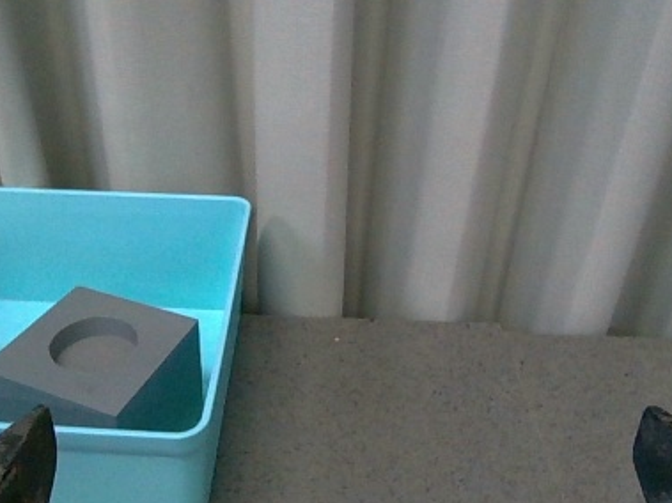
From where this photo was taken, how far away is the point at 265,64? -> 469 millimeters.
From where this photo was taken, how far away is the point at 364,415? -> 479 millimeters.
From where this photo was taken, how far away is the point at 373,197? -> 558 millimeters.
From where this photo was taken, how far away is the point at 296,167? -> 506 millimeters.
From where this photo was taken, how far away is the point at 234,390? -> 490 millimeters.
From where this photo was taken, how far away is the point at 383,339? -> 553 millimeters.
